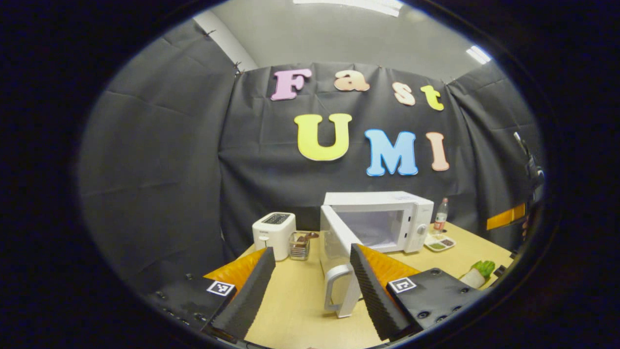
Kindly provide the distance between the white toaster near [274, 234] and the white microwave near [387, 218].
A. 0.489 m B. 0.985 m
A

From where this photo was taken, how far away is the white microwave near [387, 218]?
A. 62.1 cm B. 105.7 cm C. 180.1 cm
A

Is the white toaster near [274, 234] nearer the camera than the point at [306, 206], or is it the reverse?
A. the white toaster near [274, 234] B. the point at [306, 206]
A

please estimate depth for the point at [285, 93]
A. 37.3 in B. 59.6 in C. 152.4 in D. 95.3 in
A

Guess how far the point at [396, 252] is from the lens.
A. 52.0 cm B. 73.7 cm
A

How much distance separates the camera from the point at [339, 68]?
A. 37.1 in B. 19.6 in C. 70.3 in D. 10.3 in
A

